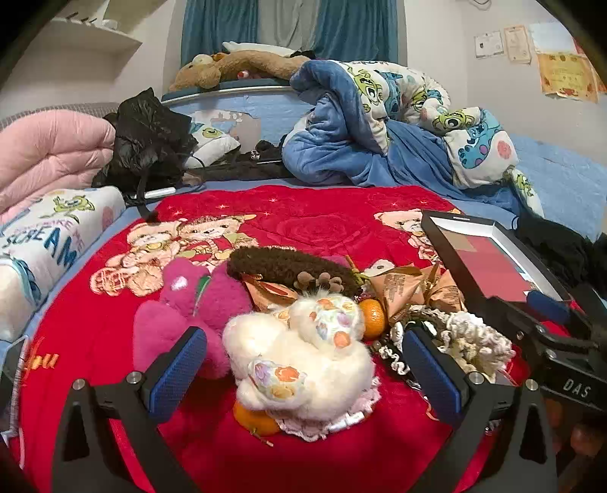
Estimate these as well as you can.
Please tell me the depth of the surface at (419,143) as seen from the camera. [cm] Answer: 79 cm.
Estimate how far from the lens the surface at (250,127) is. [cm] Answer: 112 cm.
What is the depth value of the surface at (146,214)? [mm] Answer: 469 mm.
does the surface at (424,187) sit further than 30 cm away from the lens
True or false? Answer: True.
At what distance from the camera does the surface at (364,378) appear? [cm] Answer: 11 cm.
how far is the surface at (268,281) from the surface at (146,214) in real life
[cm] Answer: 47 cm.
